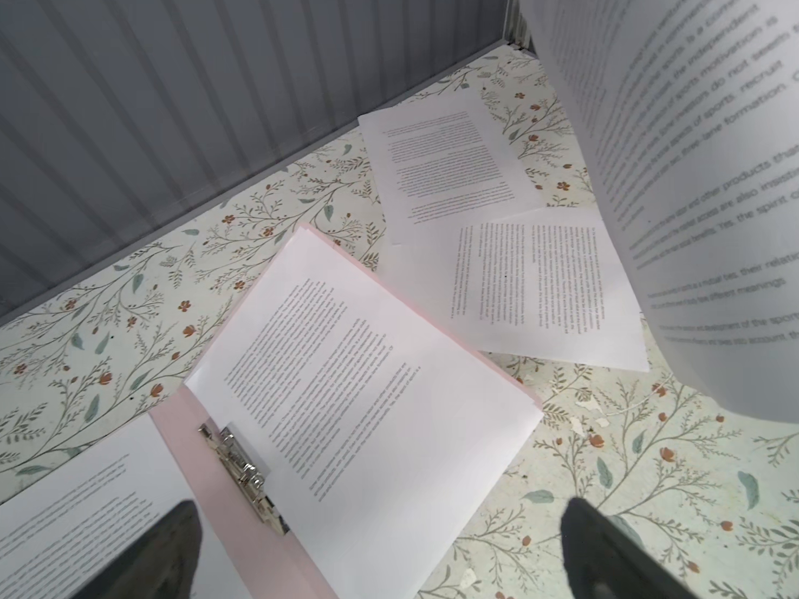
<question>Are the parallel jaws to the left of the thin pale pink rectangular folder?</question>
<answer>no</answer>
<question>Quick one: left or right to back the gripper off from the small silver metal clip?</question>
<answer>right</answer>
